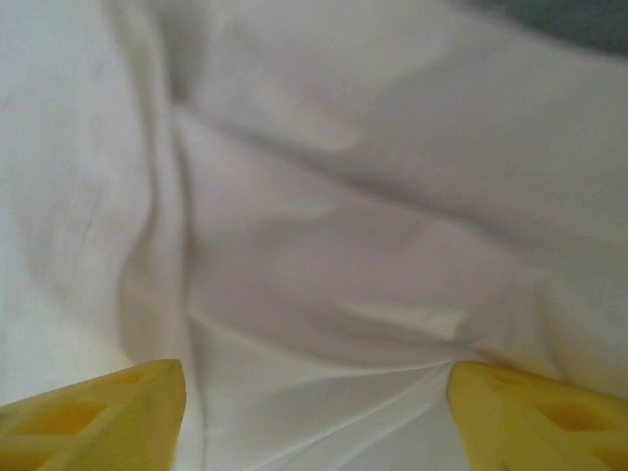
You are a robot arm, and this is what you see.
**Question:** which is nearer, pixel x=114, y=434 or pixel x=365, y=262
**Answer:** I'd say pixel x=114, y=434.

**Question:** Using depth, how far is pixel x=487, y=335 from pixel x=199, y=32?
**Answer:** Somewhere around 10.0 cm.

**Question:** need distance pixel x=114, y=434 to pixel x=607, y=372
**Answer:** 9.8 cm or so.

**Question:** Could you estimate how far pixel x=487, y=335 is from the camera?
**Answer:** It's 8.9 cm away.

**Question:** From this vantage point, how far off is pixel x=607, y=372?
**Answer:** 8.1 cm or so.

